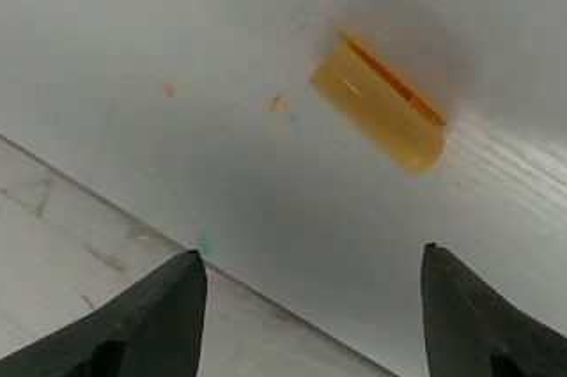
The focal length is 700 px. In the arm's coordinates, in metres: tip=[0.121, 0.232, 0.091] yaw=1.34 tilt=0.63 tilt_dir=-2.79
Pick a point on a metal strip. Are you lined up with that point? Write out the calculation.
Metal strip: at (378, 105)
Where the gripper would land, going straight down: (405, 162)
Gap right in the image ~ -0.004 m
Gap up in the image ~ 0.021 m
Image right, in the arm's axes = (cos(yaw), sin(yaw)) = (cos(1.34), sin(1.34)) = (0.229, 0.973)
Image up, in the arm's axes = (-sin(yaw), cos(yaw)) = (-0.973, 0.229)
Move = gap right * image right + gap up * image up = -0.004 * (0.229, 0.973) + 0.021 * (-0.973, 0.229) = (-0.021, 0.001) m
New position = tip + move = (0.121, 0.232) + (-0.021, 0.001) = (0.100, 0.233) m
Length of the move = sqrt((-0.021)**2 + 0.001**2) = 0.021 m
Lined up (within 0.02 m)? 0.021 >= 0.02, so no
